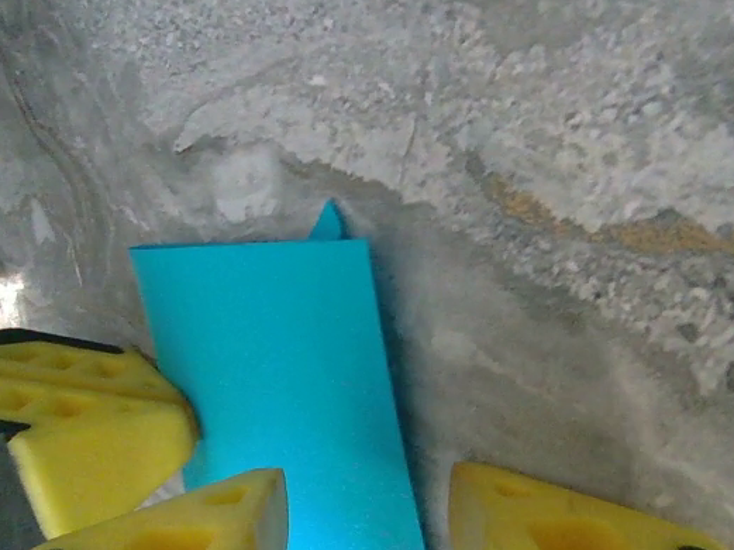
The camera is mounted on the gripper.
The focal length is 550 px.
How far do I shift left or right to line up with the paper near [286, 381]?
Answer: Left: 1.7cm.
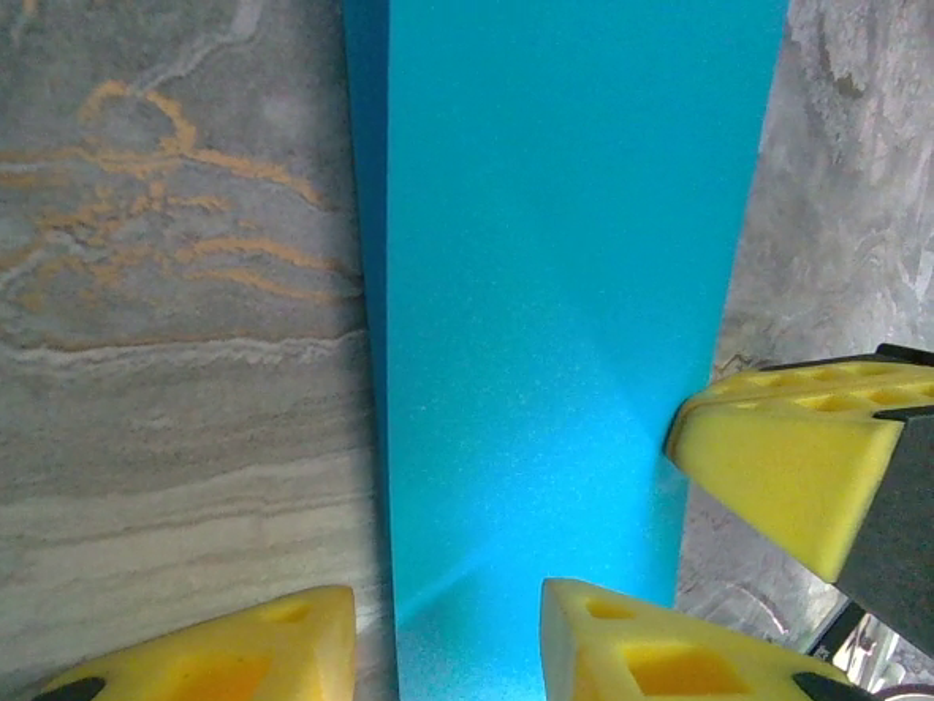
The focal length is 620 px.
How far do I shift left or right to line up with the paper near [554, 317]?
Answer: Right: 1.8cm.
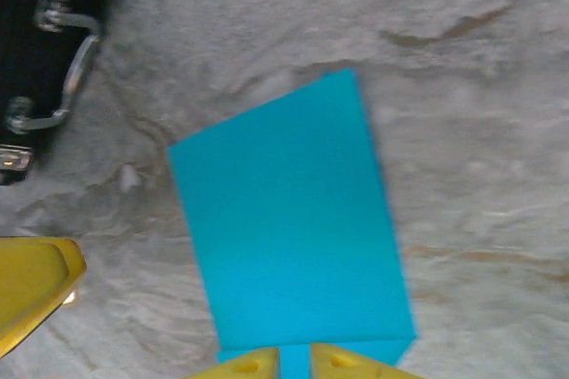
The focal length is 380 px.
How far do I shift left or right to line up with the case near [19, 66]?
(1) right: 18.6cm
(2) left: 18.6cm
Answer: 2
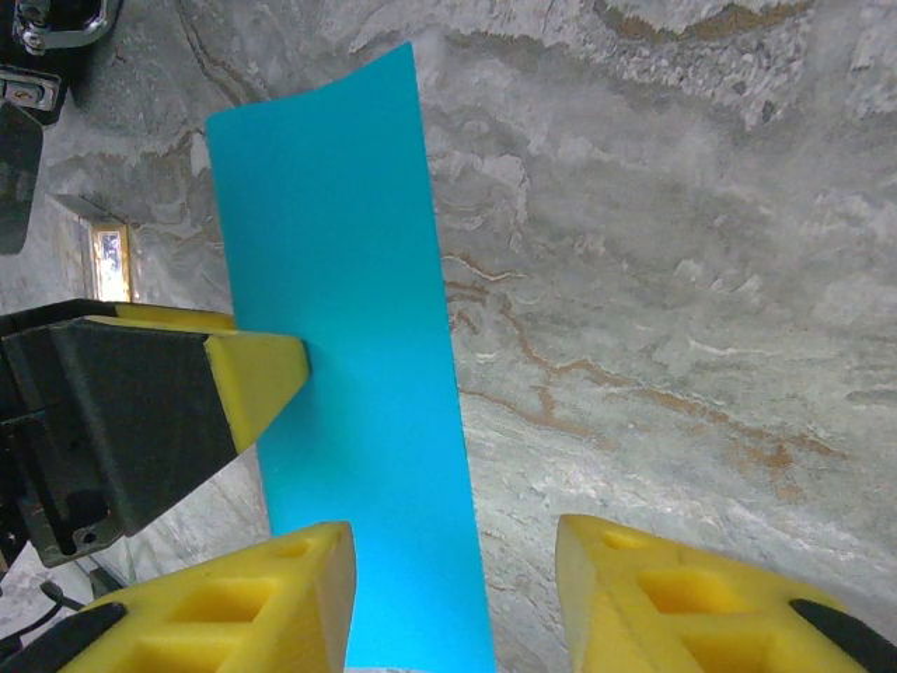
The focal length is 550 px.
How far do I shift left or right to line up with the small printed card near [111, 258]?
(1) right: 19.5cm
(2) left: 19.5cm
Answer: 2
